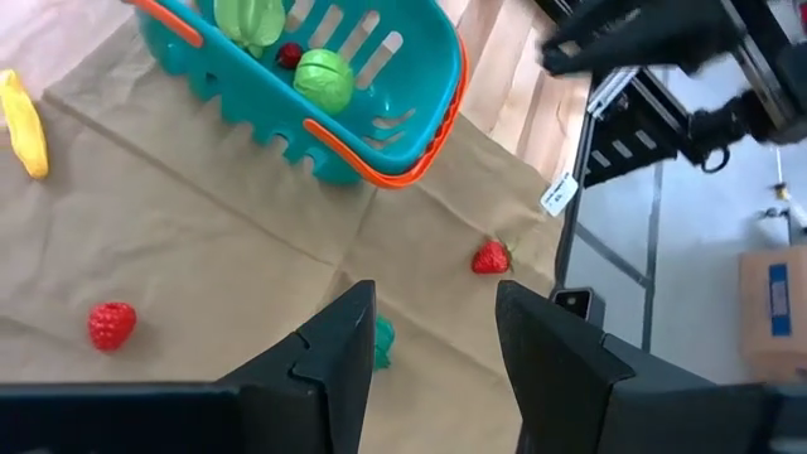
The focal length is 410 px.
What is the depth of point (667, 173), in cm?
262.6
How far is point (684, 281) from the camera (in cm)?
236.4
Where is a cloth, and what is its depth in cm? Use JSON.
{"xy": [172, 222], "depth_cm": 27.2}
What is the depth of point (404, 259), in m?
0.360
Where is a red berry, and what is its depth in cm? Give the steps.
Location: (114, 315)
Endpoints: (112, 303), (112, 349)
Apparent size = 349 − 303 = 46 px
Actual size ≈ 2.7 cm
Distance = focal length × actual size ÷ apparent size = 410 × 2.7 ÷ 46 = 24.1 cm
